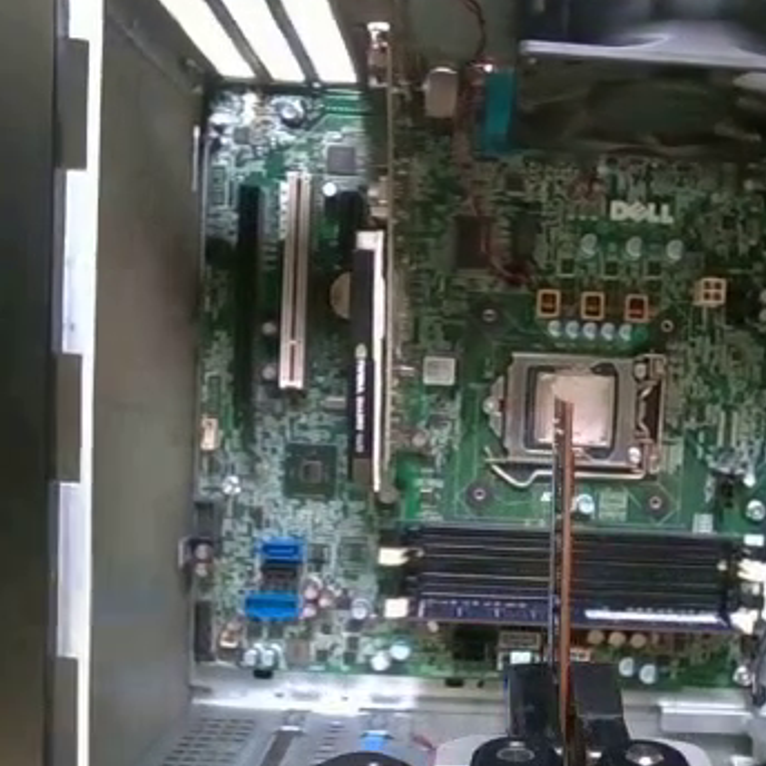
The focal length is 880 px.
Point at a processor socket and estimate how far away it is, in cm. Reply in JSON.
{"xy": [615, 393], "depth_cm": 36.8}
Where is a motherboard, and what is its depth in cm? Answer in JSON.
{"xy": [413, 290], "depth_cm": 36.9}
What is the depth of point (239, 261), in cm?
36.2
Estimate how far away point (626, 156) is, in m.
0.367
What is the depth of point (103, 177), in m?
0.222
